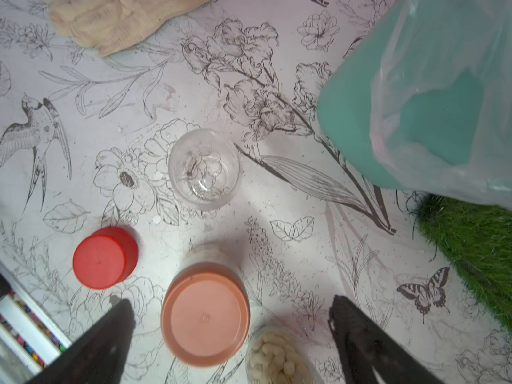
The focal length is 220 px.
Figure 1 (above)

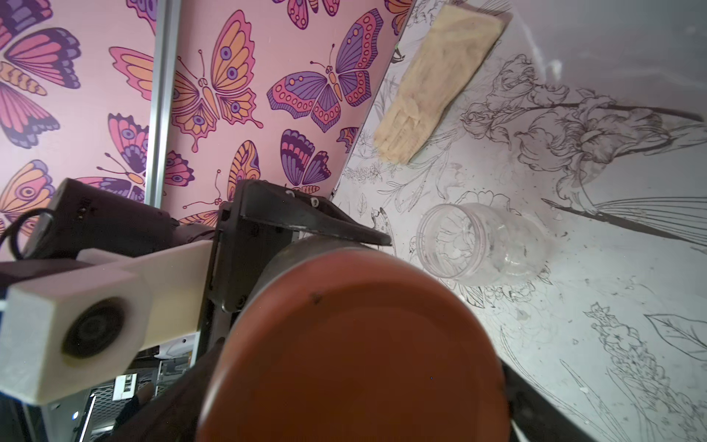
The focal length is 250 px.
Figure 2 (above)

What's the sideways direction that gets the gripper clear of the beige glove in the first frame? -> right
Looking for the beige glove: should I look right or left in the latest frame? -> right
